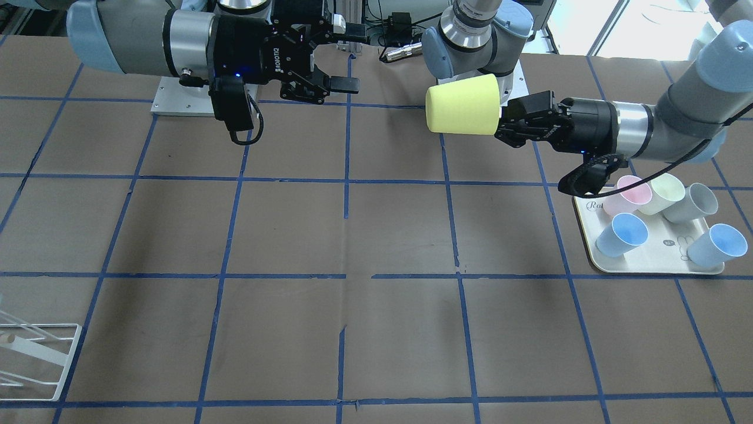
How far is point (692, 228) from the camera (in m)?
0.946
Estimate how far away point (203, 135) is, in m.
1.015
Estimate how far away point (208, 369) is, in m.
0.748
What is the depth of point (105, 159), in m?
0.966
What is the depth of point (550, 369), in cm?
77.6
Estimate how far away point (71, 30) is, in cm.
44.0
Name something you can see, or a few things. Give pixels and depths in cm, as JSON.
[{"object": "white wire cup rack", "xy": [65, 359], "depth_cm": 73.3}]
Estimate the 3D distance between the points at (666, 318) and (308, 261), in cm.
74.6
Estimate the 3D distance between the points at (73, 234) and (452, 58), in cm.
89.9
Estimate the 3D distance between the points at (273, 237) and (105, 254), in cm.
34.2
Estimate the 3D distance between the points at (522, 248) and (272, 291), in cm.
54.3
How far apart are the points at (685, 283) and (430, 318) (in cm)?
56.0
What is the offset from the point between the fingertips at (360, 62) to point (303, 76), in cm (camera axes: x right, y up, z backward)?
-7.2, -1.6, -0.5
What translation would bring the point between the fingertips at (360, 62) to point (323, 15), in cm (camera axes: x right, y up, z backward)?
-3.6, 2.3, 7.3
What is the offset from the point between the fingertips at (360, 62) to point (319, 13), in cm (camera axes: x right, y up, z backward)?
-4.0, 2.4, 7.6
